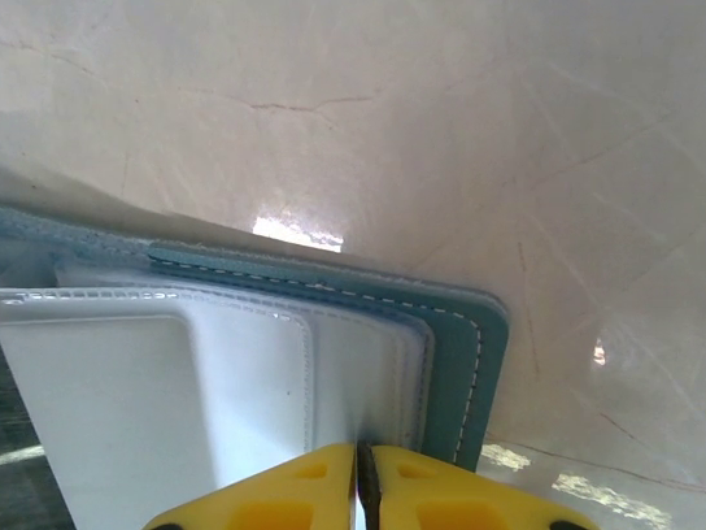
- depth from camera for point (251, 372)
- 8.5 cm
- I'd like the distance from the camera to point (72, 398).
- 9.0 cm
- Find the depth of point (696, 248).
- 6.1 cm
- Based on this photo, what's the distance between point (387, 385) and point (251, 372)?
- 2.3 cm
